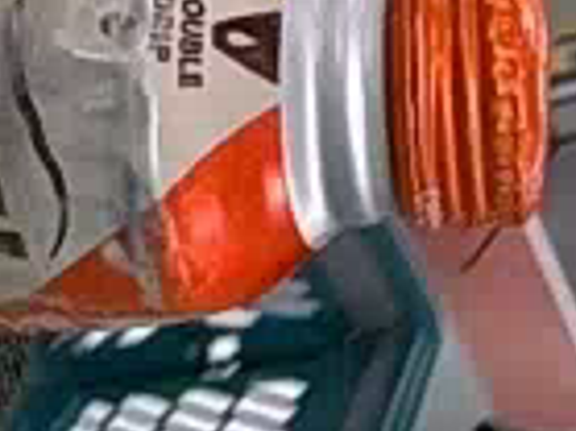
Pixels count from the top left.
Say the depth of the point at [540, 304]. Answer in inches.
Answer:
126.9
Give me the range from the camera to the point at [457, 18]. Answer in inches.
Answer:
4.9
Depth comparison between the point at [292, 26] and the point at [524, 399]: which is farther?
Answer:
point at [524, 399]
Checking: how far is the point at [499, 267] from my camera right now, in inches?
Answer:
125.7
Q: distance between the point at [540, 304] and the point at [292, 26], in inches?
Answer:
127.9
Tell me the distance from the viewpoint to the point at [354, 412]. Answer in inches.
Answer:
15.7
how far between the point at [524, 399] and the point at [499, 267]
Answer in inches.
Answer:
20.3
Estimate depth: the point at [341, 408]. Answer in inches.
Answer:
16.0
